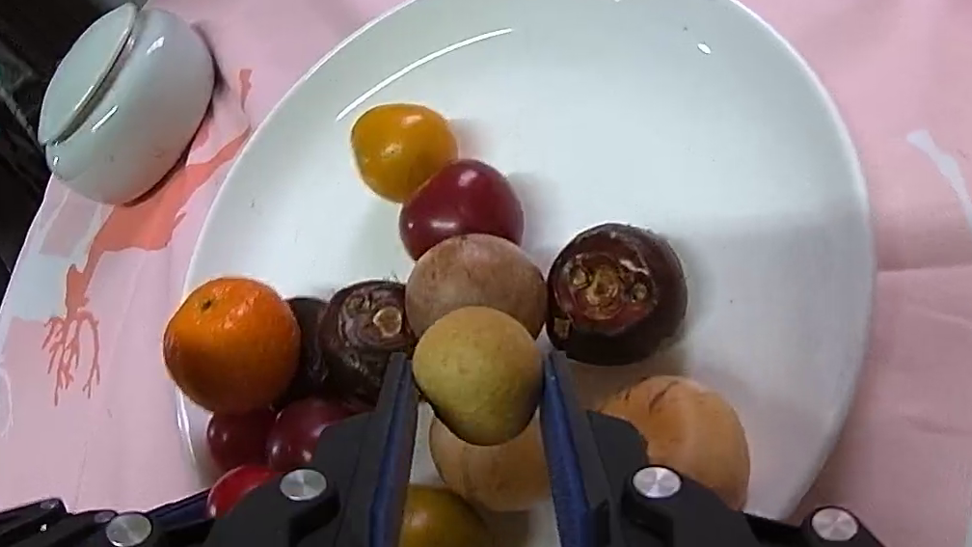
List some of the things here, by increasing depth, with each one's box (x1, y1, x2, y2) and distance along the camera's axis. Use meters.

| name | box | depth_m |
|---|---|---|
| light brown round fruit | [414, 306, 543, 446] | 0.112 |
| light brown round fruit | [599, 375, 750, 509] | 0.123 |
| light brown round fruit | [428, 417, 550, 512] | 0.141 |
| red cherry tomato | [206, 464, 282, 518] | 0.155 |
| light brown round fruit | [406, 233, 547, 339] | 0.158 |
| red cherry tomato | [266, 397, 356, 472] | 0.166 |
| red cherry tomato | [205, 408, 276, 473] | 0.181 |
| red cherry tomato | [399, 159, 525, 260] | 0.182 |
| yellow cherry tomato | [350, 103, 457, 203] | 0.210 |
| white ceramic jar | [38, 3, 214, 204] | 0.305 |

